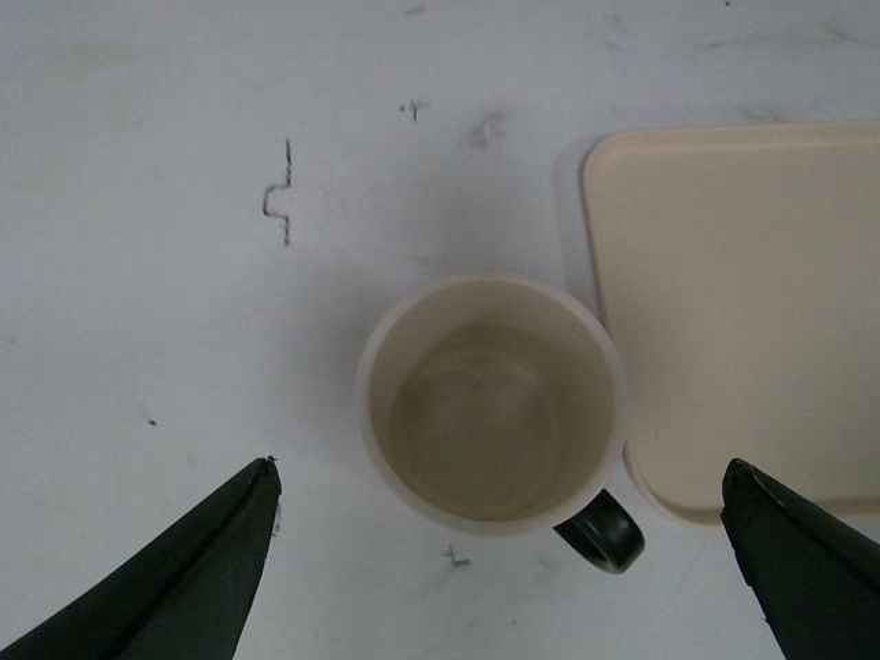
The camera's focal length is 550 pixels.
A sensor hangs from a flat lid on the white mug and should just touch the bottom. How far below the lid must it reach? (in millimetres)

85

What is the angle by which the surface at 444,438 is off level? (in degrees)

1

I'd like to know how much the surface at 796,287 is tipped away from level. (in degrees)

0

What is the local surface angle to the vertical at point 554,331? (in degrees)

0

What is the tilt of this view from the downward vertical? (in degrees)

20

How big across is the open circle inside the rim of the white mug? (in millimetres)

89

